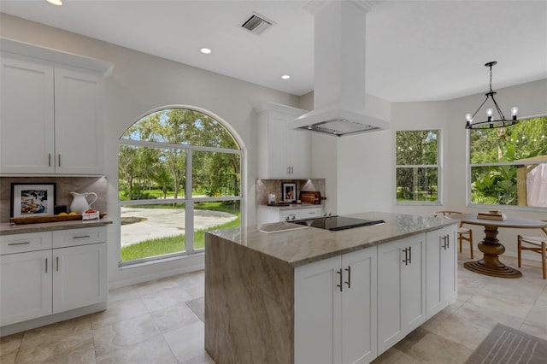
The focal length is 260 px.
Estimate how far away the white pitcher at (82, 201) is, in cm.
289.3
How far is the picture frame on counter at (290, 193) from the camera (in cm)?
500.4
